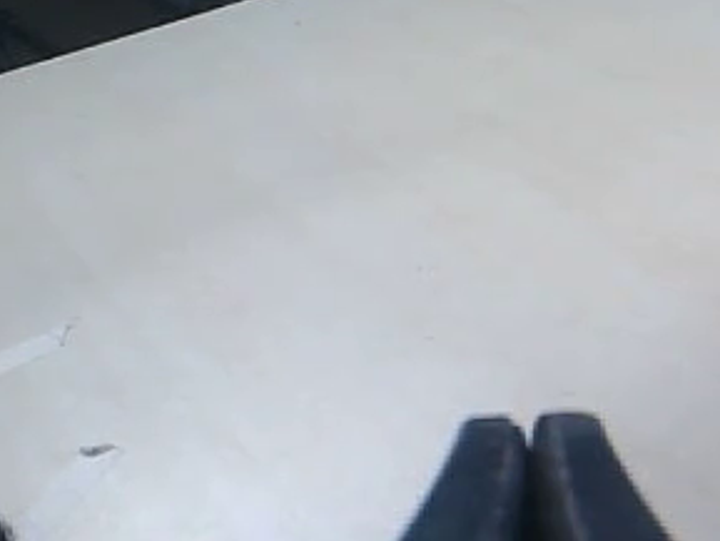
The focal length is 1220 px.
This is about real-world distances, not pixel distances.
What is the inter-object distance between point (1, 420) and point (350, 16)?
49.3cm

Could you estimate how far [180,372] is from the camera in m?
0.629

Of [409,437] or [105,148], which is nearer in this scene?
[409,437]

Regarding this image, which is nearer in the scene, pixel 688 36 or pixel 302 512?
pixel 302 512

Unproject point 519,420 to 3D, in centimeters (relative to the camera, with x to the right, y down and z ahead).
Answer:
(7.1, 6.7, 55.3)

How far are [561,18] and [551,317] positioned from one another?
15.41 inches

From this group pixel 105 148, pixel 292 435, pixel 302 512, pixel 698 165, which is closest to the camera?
pixel 302 512

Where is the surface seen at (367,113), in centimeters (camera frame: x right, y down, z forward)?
(0.5, -10.8, 84.5)

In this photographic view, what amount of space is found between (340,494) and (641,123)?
1.168 feet

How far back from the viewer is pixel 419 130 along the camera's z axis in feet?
2.654

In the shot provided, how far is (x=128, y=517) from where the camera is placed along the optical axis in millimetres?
549

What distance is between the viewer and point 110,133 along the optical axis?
872 millimetres

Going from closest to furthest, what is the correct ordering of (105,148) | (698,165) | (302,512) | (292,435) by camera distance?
(302,512), (292,435), (698,165), (105,148)

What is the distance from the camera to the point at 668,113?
0.781 meters

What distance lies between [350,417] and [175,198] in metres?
0.258

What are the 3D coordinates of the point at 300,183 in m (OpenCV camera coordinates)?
(-0.037, -0.055, 0.774)

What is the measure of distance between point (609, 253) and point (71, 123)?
0.424 meters

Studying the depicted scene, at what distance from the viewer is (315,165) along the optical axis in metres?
0.790

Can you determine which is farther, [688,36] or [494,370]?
[688,36]

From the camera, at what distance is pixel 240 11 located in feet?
3.421

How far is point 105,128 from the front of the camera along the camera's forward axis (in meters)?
0.881

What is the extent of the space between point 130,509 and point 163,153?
335mm

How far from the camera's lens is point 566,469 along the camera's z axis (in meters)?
0.102
